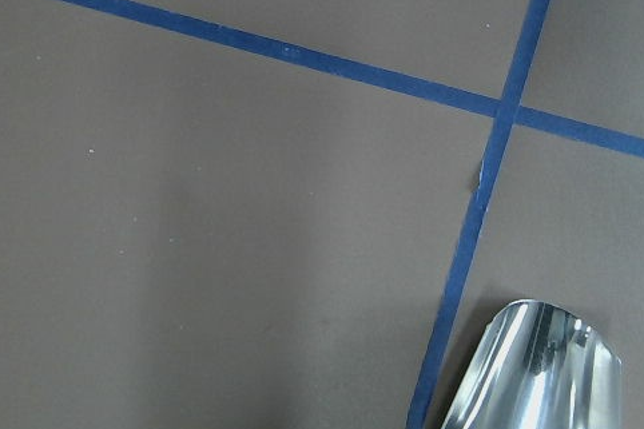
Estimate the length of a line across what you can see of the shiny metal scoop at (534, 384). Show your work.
Actual span ≈ 8.3 cm
Edge pixels: (460, 384), (619, 384)
Span in the image = 619 - 460 = 159 px
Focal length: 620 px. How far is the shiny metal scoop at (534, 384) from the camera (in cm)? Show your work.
Depth = focal length × actual span / span in the image = 620 × 8.3 / 159 = 32.4 cm
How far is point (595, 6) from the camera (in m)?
0.324
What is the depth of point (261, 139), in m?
0.338
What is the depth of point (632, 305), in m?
0.334
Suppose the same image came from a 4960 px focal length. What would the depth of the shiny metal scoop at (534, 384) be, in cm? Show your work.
Depth = focal length × actual span / span in the image = 4960 × 8.3 / 159 = 258.9 cm
